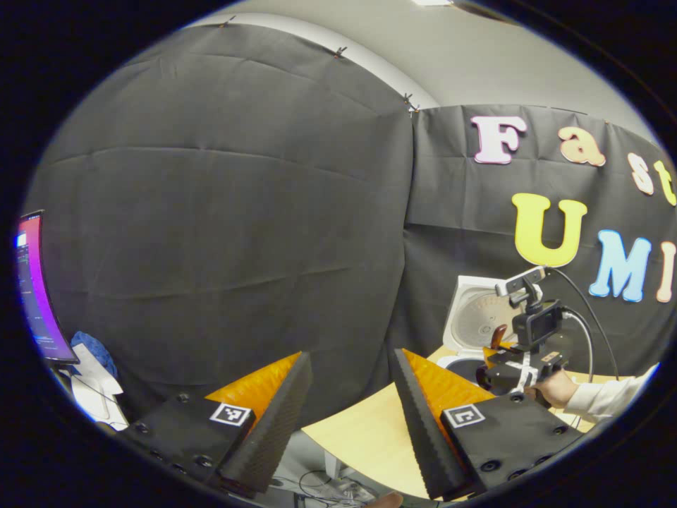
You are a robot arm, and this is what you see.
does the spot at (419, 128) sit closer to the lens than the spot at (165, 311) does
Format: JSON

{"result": false}

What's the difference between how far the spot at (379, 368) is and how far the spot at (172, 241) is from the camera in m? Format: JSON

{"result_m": 0.623}

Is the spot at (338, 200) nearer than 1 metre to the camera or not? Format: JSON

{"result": true}

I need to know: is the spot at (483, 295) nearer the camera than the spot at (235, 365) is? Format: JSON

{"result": true}

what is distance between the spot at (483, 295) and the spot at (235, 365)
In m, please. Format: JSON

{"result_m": 0.787}

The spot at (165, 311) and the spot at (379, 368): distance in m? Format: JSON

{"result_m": 1.090}

